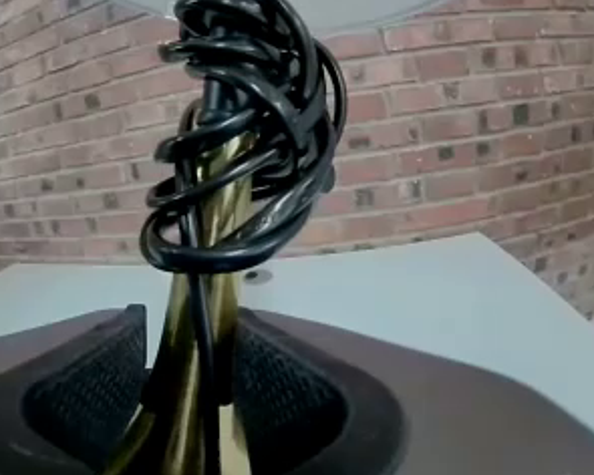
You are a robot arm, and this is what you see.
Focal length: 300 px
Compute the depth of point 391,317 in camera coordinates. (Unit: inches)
19.9 inches
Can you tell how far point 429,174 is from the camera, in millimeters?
624 millimeters
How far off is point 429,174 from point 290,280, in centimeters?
34.3 centimeters
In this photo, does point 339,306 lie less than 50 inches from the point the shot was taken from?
yep
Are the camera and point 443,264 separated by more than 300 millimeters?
yep
